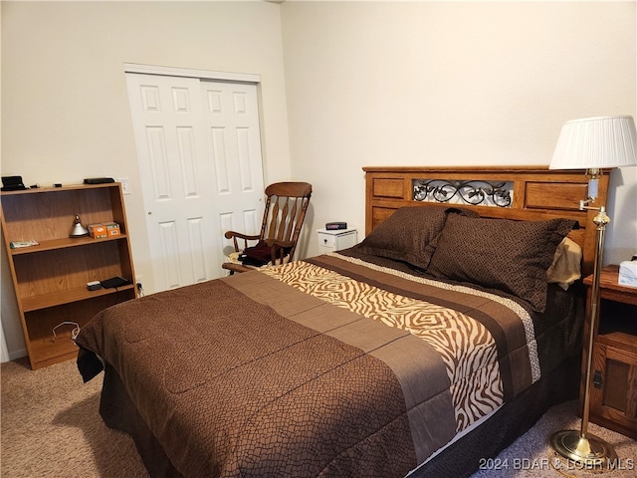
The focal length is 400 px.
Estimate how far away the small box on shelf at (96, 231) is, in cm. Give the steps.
Edge pixels: (88, 231), (107, 231)
Real size: about 12.9 cm
Size in pixels = 107 - 88 = 19 px
Depth = focal length * real size / size in pixels = 400 * 12.9 / 19 = 271.6 cm
